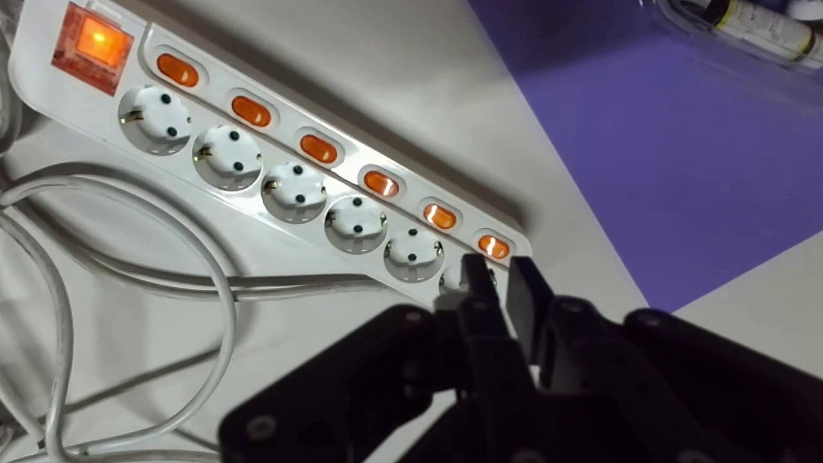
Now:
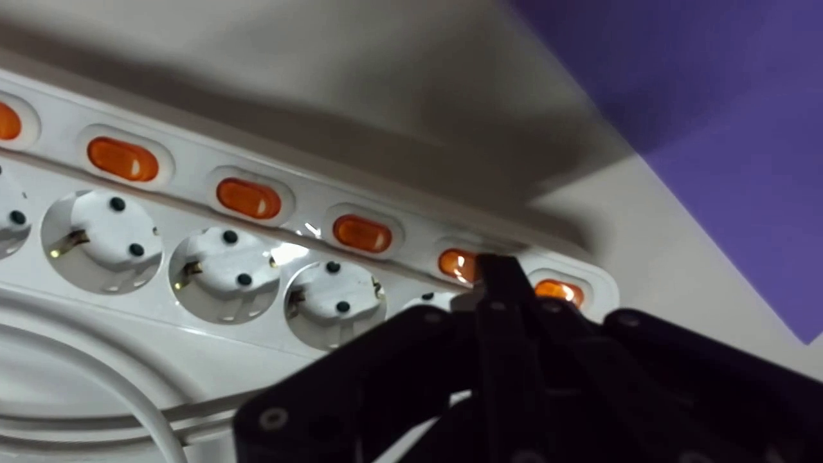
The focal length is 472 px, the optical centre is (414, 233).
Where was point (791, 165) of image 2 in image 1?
[665, 196]
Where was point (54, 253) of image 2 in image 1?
[195, 158]
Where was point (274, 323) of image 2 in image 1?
[317, 228]
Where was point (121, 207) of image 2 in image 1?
[235, 138]
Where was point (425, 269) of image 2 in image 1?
[415, 213]
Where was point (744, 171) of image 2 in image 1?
[633, 194]
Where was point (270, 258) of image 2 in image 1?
[322, 188]
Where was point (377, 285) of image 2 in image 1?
[383, 218]
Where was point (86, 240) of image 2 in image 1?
[210, 154]
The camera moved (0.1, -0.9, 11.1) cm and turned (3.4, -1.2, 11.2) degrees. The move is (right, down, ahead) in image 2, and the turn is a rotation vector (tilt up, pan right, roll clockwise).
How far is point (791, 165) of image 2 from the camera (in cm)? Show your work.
Match in image 1: (665, 196)
Lens distortion: small
Without the rotation = (665, 196) rotated by (-3.4, 1.2, -11.2) degrees = (667, 174)
Shift in x = 667 − 791 = -124 px
Pixels from centre = 667 − 414 = 253 px
Depth = (focal length × move right − pixels from centre × move ahead) / shift = (472 × 0.1 − 253 × 11.1) / (-124) = (47.2 − 2808.3) / (-124) = -2761.1 / (-124) = 22.3 cm
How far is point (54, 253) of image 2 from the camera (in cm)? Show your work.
Match in image 1: (195, 158)
Lens distortion: small
Without the rotation = (195, 158) rotated by (-3.4, 1.2, -11.2) degrees = (200, 229)
Shift in x = 200 − 54 = 146 px
Pixels from centre = 200 − 414 = -214 px
Depth = (focal length × move right − pixels from centre × move ahead) / shift = (472 × 0.1 − (-214) × 11.1) / 146 = (47.2 − (-2375.4)) / 146 = 2422.6 / 146 = 16.6 cm
